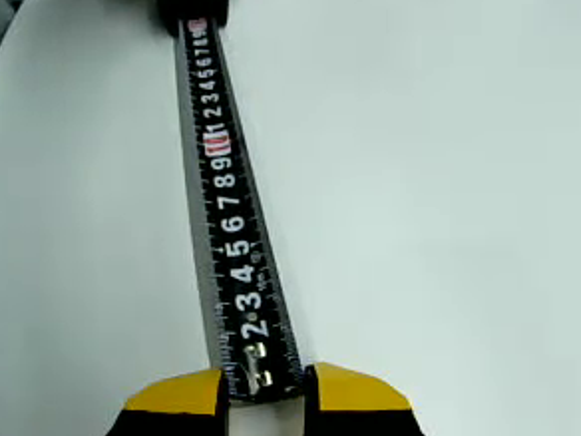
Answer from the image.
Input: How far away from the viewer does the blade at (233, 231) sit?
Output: 6.2 in.
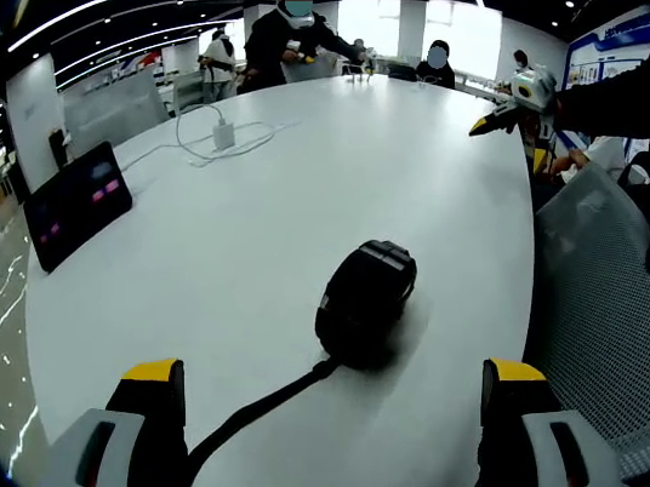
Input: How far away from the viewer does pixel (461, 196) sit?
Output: 15.2 in.
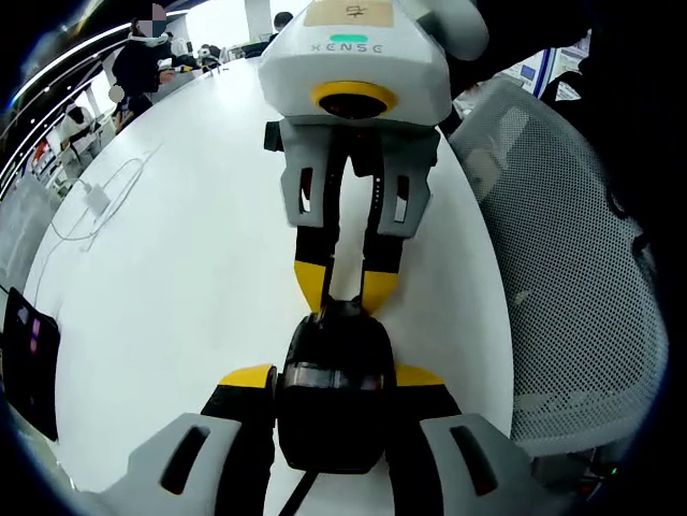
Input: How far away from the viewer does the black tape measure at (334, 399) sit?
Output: 2.7 in.
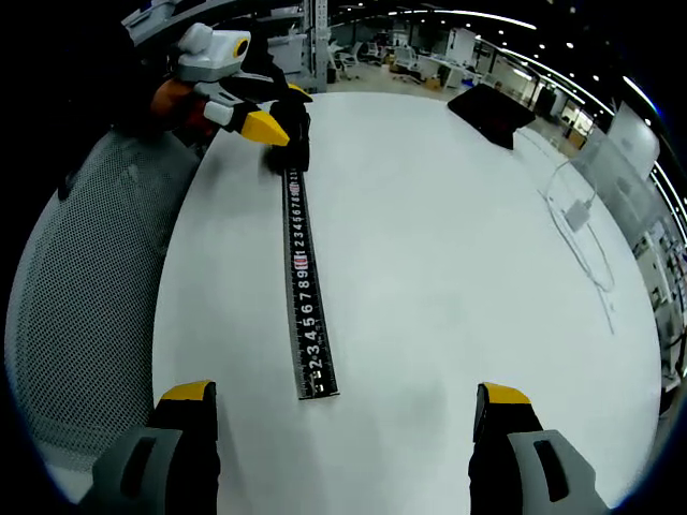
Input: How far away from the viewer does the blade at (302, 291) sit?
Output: 6.4 in.
